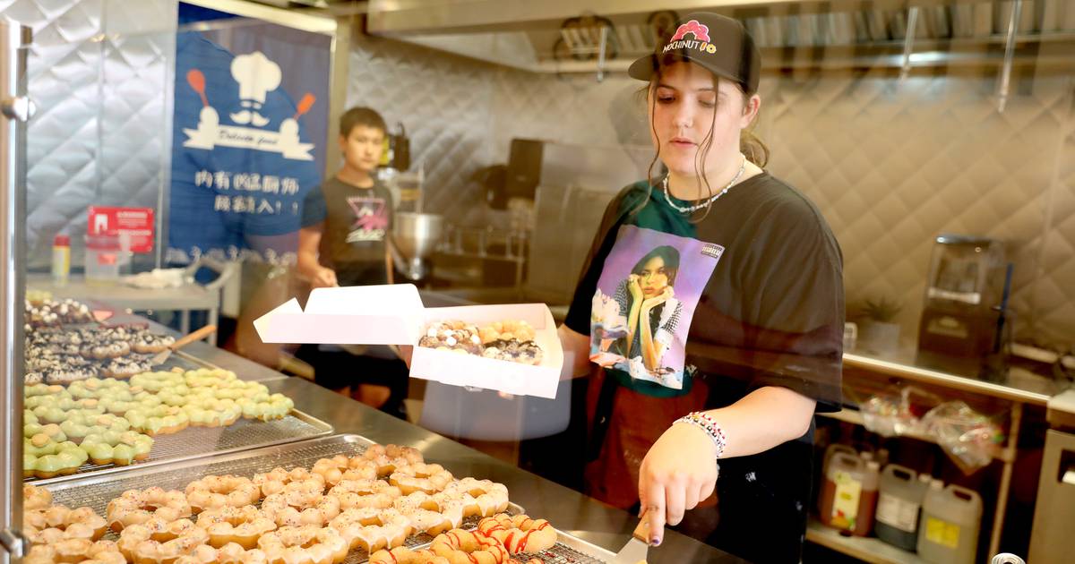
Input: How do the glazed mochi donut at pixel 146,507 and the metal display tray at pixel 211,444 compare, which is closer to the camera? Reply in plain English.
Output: In the depth comparison of the glazed mochi donut at pixel 146,507 and the metal display tray at pixel 211,444, the closer one is the glazed mochi donut.
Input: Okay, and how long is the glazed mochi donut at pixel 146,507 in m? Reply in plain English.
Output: End to end, the glazed mochi donut at pixel 146,507 spans about 0.09 m.
